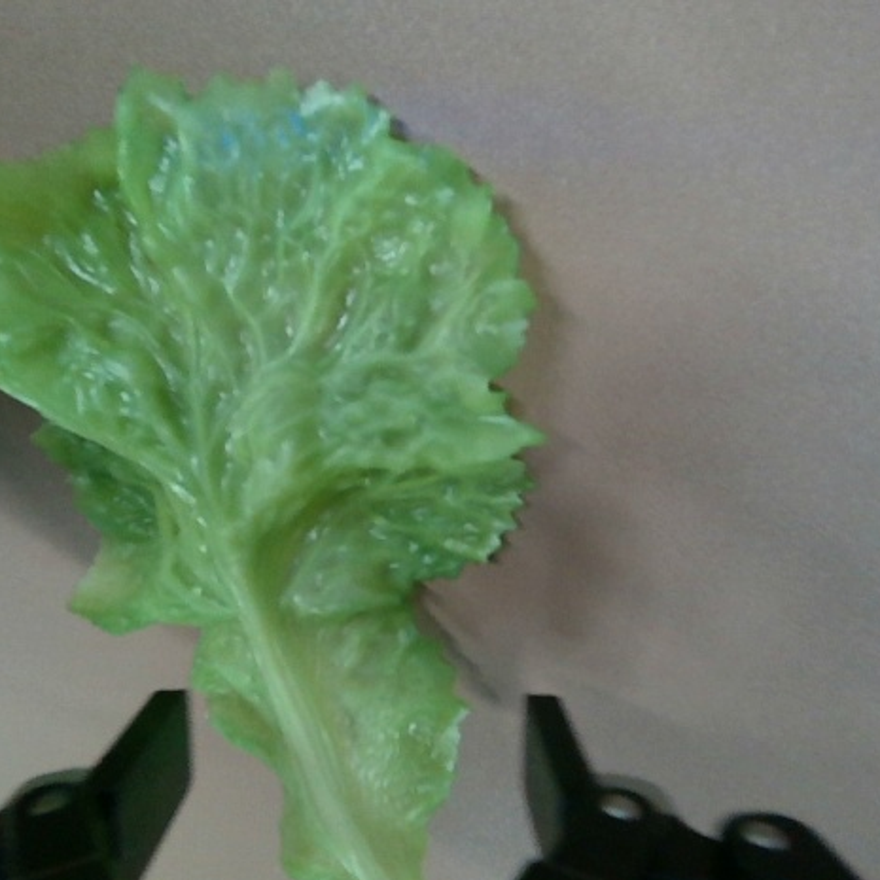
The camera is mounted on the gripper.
Is the lettuce leaf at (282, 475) to your left, gripper-wise?
yes
